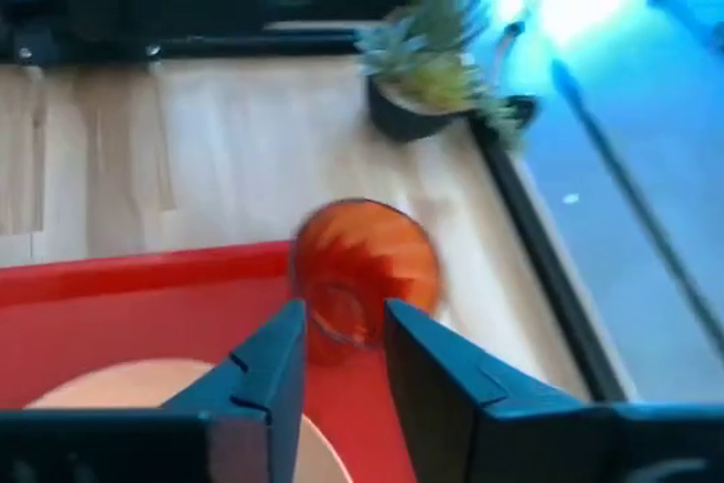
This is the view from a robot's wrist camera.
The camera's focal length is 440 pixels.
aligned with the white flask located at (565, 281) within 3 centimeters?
not visible
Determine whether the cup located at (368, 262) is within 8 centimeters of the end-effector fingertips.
no
